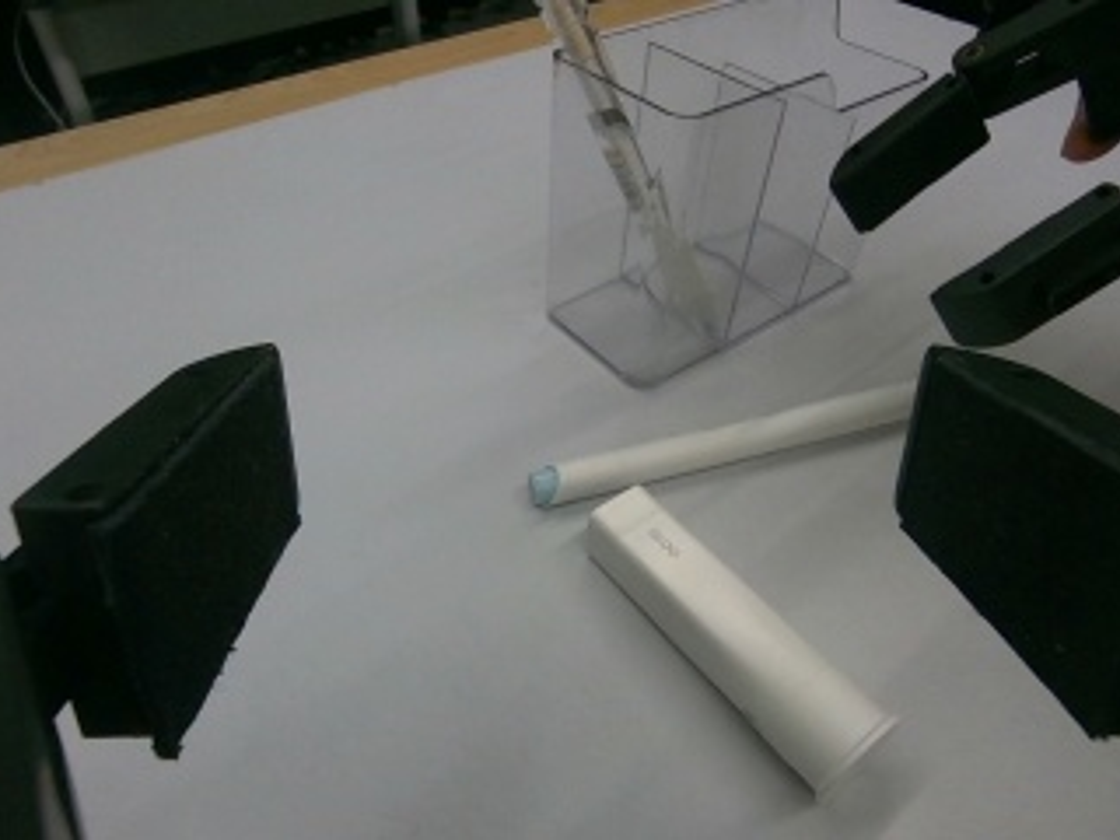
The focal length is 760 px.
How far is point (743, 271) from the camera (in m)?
0.267
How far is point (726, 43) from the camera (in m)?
0.280
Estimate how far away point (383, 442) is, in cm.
25.8
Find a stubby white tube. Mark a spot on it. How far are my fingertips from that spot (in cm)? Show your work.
Where the fingertips would meet: at (610, 433), depth ≈ 11.2 cm
Stubby white tube: at (803, 705), depth ≈ 17.4 cm
Ahead = object depth - fingertip depth = 17.4 - 11.2 = 6.2 cm
Right of the fingertips ≈ 5.0 cm
Down from the fingertips ≈ 6.3 cm
Distance = √(ahead² + right² + down²) = √(6.2² + 5.0² + 6.3²) = 10.2 cm
